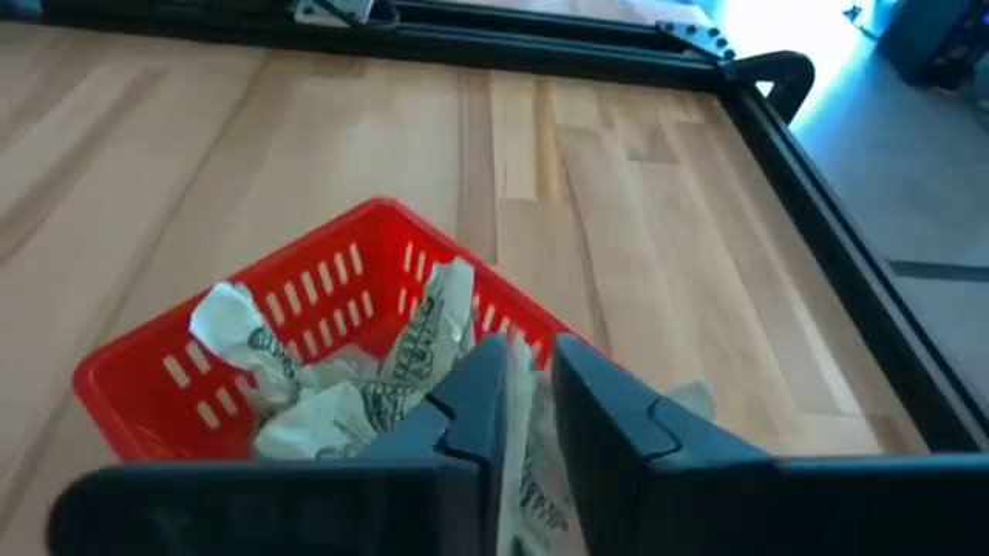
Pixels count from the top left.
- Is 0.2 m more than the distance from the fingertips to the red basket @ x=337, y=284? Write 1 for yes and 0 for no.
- 1
